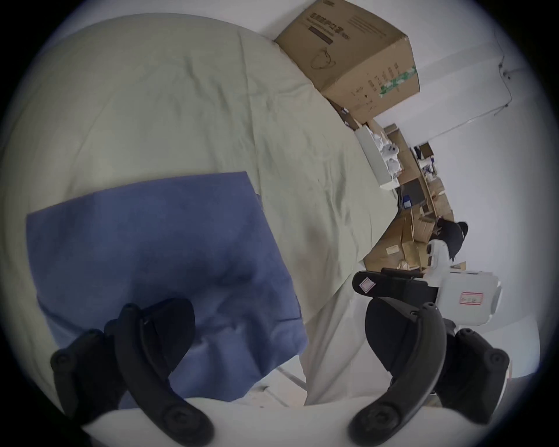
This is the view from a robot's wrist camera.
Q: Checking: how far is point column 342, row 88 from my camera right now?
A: 20.7 inches.
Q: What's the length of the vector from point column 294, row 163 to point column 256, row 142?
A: 2.9 inches.
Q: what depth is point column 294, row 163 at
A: 10.1 inches.
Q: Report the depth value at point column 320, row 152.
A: 13.0 inches.
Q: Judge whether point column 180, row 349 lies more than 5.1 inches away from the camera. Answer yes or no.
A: No.
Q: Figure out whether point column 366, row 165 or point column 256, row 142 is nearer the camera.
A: Point column 256, row 142.
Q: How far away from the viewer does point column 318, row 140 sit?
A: 13.5 inches.
